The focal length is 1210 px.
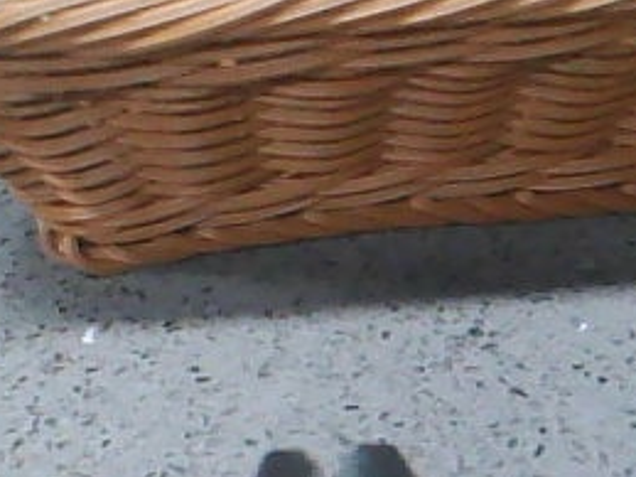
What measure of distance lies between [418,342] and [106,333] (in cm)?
5.7

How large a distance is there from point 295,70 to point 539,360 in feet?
0.21

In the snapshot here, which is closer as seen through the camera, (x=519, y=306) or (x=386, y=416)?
(x=386, y=416)

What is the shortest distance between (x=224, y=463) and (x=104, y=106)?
6.0cm

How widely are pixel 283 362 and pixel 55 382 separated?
4.0 cm

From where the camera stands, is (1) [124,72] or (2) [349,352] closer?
(1) [124,72]

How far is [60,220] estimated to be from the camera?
220 mm

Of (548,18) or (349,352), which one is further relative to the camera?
(349,352)

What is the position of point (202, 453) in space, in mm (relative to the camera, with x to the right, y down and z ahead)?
(-19, 34, 194)

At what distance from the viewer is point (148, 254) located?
0.23m

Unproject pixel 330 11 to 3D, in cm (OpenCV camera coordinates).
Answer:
(0.2, -3.2, 17.2)

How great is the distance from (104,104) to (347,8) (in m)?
0.05

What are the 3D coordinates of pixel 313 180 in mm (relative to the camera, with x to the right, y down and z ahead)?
(-1, -10, 219)

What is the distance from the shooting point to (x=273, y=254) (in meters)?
0.24

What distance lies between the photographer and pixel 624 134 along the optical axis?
216 millimetres

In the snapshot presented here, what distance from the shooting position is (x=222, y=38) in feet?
0.58

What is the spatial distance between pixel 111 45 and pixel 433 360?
0.254 ft

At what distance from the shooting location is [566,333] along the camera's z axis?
0.693 feet

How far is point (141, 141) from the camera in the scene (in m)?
0.20

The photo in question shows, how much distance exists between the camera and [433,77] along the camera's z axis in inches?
7.69

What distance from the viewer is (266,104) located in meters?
0.20
